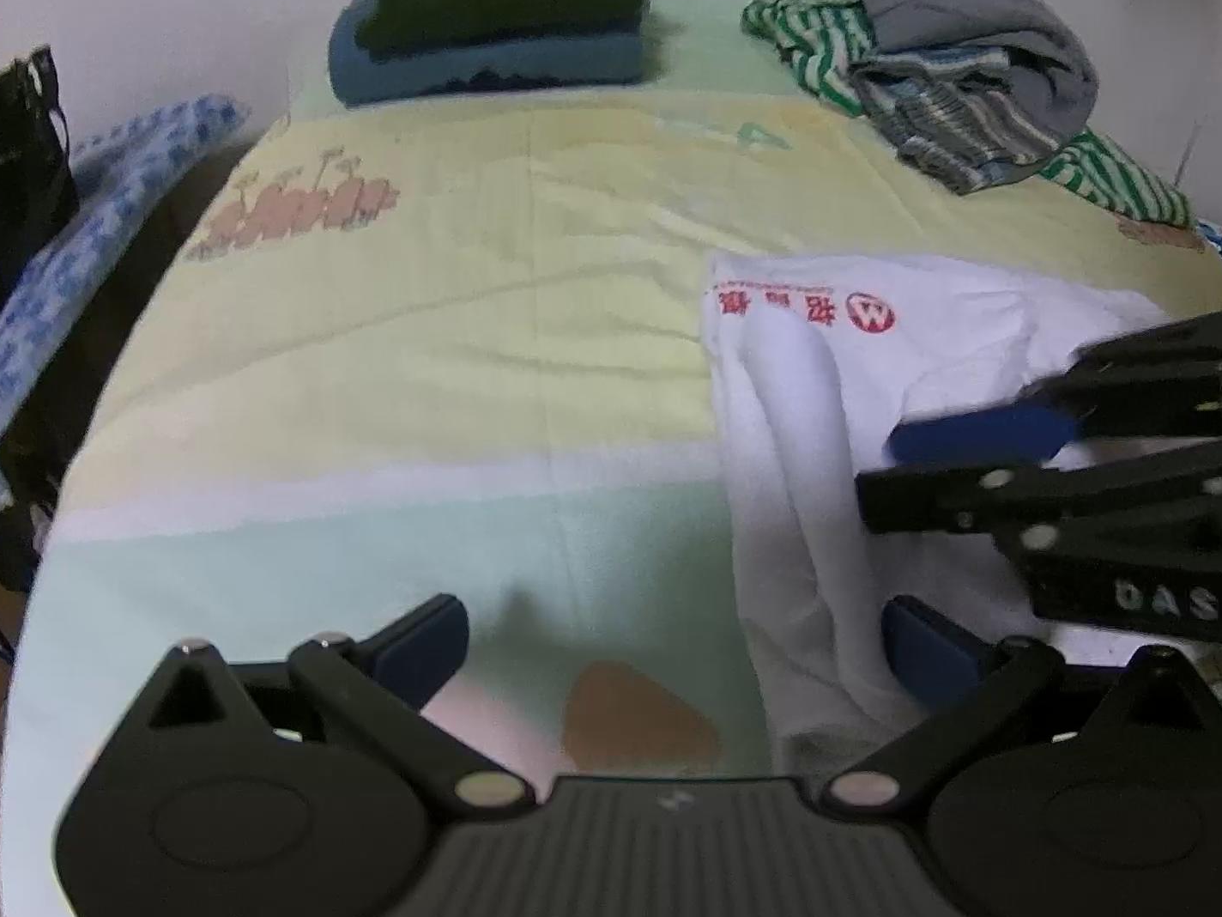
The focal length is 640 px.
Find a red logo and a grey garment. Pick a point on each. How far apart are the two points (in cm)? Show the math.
Red logo: pixel (868, 312), depth ~ 22.9 cm
Grey garment: pixel (916, 9), depth ~ 39.9 cm
Offset across the image ~ 32.1 cm
Depth offset = 39.9 - 22.9 = 17.0 cm
Straight-line distance = sqrt(offset across the image**2 + depth offset**2) = sqrt(32.1**2 + 17.0**2) = 36.3 cm
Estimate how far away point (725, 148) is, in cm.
35.8
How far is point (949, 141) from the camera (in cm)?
36.5
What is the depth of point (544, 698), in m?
0.167
